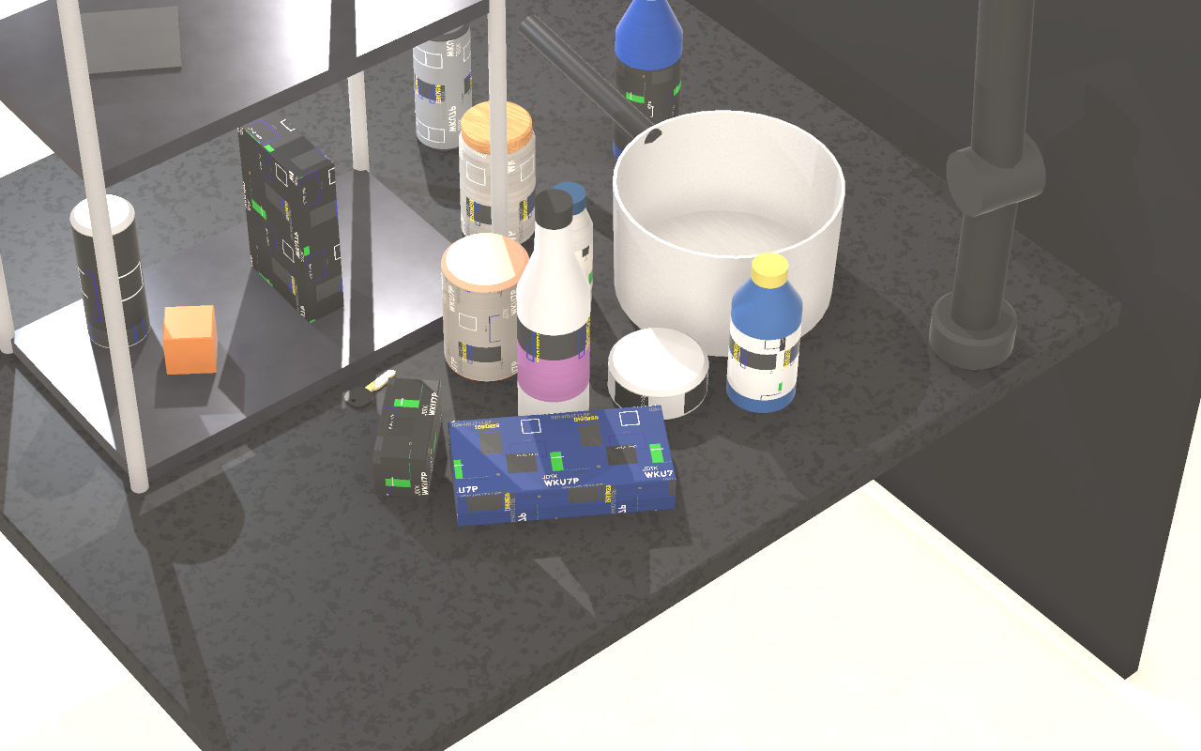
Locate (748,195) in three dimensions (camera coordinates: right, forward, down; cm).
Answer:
(13.4, 245.1, -16.3)

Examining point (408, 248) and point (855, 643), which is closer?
point (408, 248)

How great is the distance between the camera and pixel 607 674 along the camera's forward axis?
9.359 feet

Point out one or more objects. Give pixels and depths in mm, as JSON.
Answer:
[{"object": "pot", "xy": [709, 206], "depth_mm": 2463}, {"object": "can", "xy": [442, 87], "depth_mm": 2475}]

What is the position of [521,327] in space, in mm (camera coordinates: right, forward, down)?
(-64, 2192, -39)

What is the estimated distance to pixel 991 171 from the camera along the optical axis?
85.97 inches

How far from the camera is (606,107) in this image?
2.40 meters

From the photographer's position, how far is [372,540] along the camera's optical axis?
2169mm

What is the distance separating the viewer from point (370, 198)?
8.052 feet

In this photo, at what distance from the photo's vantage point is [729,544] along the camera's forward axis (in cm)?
217.1

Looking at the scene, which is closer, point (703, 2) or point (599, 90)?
point (599, 90)

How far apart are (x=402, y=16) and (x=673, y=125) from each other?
0.34 m

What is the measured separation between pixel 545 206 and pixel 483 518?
26.0 centimetres

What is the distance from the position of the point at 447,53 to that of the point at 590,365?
33.8 cm

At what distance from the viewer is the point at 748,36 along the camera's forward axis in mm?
2873

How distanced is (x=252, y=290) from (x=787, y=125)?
0.49 meters

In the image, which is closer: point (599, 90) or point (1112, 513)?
point (599, 90)

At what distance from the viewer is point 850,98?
2.78 metres
